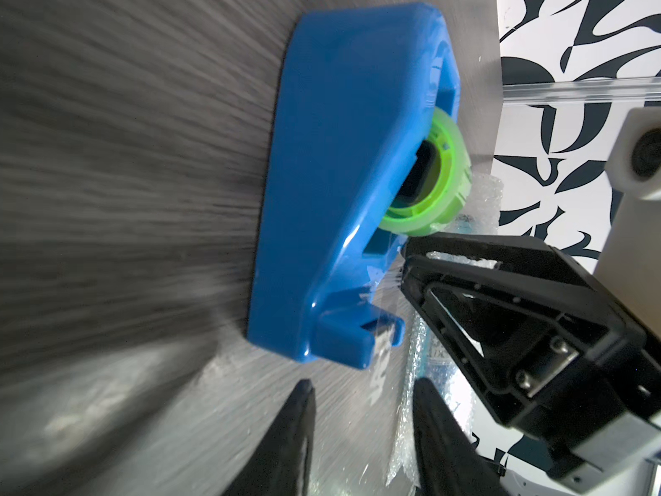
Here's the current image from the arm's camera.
line length point <395, 27> to the bottle at <430, 357> (millimetres) = 276
camera depth of the bottle at <430, 357> (millimetres) = 283
point <347, 335> distance from viewpoint (millimetres) = 88
point <146, 125> depth from viewpoint (millimetres) = 66
point <302, 72> camera range (millimetres) = 89
depth of point <395, 27> (millimetres) = 78
point <415, 225> depth (millimetres) = 90
distance camera to point <375, 246> (millimetres) = 102
